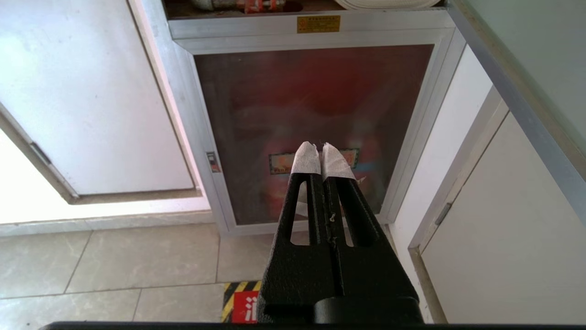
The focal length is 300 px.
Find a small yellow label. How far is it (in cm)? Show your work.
Location: (312, 24)
Edges: (297, 24), (340, 23)
Apparent span = √((340 - 297)² + (24 - 23)²) = 43 px
True span ≈ 9.1 cm
Distance from the camera = focal length · true span / apparent span = 300 · 9.1 / 43 = 63.5 cm
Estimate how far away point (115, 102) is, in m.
0.97
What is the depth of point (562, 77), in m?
0.32
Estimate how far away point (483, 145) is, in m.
0.70
